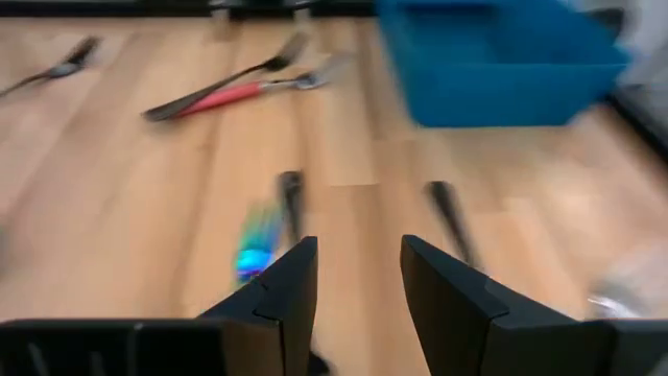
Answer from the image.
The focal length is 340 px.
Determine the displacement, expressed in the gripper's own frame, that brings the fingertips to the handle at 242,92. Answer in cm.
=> left: 10, up: 3, forward: 25
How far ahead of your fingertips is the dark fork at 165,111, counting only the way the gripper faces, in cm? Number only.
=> 21
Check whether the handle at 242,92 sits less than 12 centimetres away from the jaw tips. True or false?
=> false
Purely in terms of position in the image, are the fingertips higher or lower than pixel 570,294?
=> higher
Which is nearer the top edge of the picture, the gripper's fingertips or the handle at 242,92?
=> the handle at 242,92
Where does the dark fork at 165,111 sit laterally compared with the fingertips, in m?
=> left: 0.16
